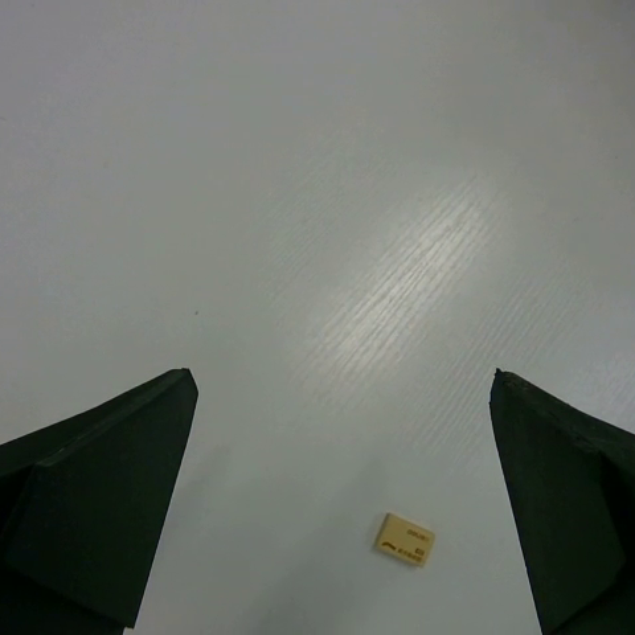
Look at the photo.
sideways alignment to the small tan block at pixel (401, 539): right by 3.3 cm
fingertip approach distance the small tan block at pixel (401, 539): 2.1 cm
